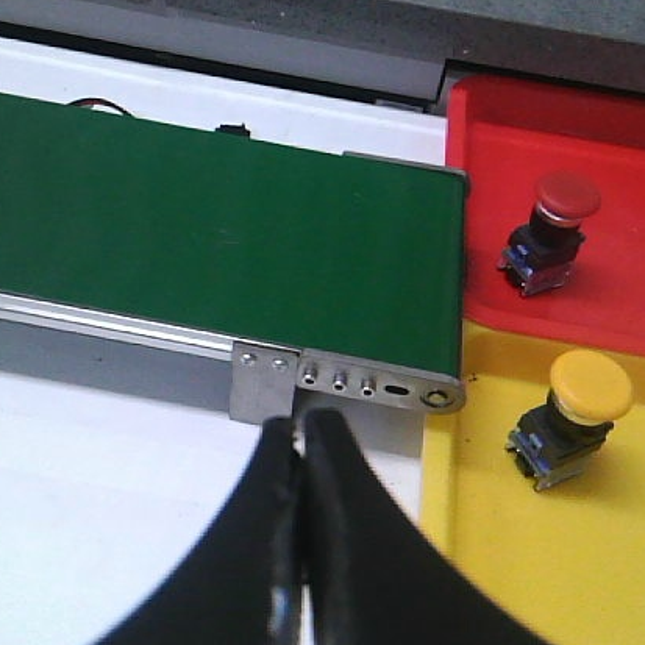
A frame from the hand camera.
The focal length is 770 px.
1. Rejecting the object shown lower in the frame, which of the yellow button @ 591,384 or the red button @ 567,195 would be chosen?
the red button
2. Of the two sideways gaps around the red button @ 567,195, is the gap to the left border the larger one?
yes
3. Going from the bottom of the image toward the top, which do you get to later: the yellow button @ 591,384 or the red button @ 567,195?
the red button
